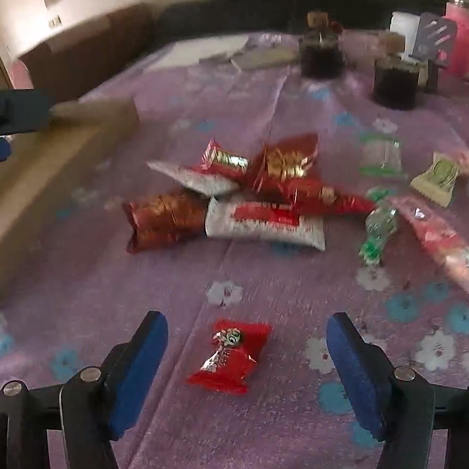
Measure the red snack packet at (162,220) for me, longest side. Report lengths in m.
Approx. 0.05 metres.
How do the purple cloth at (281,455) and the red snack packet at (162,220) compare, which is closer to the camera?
The purple cloth.
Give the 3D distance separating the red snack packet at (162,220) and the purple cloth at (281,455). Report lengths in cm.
Approx. 16 centimetres.
